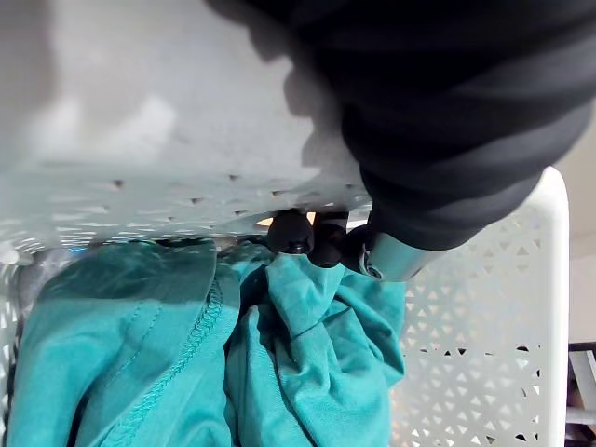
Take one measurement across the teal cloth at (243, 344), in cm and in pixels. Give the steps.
True span ~ 19.3 cm
Endpoints: (21, 344), (397, 344)
Apparent span = 397 - 21 = 376 px
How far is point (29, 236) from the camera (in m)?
0.096
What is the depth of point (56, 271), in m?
0.127
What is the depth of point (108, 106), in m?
0.046
